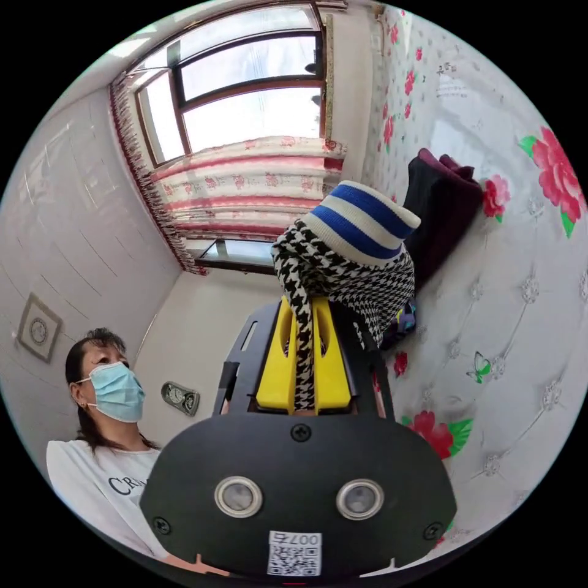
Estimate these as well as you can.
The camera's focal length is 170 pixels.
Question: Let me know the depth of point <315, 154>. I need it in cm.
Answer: 123.7 cm

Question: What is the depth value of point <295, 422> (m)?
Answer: 0.048 m

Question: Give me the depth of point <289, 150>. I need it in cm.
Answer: 124.4 cm

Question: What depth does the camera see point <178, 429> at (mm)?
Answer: 1532 mm

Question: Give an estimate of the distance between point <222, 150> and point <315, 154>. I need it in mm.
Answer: 960 mm

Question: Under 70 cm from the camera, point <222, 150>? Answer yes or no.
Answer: no

